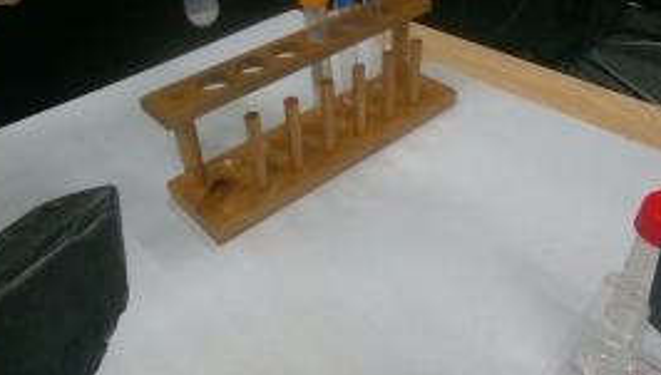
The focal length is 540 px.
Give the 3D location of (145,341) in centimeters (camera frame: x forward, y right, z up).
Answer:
(29.9, -10.2, -8.5)

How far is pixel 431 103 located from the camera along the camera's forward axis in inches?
17.39

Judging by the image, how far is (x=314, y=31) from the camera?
377mm

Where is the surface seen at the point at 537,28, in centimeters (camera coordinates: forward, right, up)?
(154.5, 59.9, 46.0)

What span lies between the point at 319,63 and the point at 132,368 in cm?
23.4

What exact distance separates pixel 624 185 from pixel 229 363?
0.289 m

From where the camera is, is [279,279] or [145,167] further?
[145,167]

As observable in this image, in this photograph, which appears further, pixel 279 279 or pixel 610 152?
pixel 610 152

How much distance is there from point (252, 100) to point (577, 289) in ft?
1.015

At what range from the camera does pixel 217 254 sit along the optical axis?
0.347 meters

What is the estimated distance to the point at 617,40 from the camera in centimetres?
183.2

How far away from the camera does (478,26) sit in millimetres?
1606

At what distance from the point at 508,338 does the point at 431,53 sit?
0.371 m

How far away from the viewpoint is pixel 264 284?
0.326m

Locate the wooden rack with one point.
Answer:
[304, 127]

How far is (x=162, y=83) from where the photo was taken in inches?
20.53

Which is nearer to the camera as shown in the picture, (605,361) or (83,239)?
(83,239)

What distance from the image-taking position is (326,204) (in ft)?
1.238
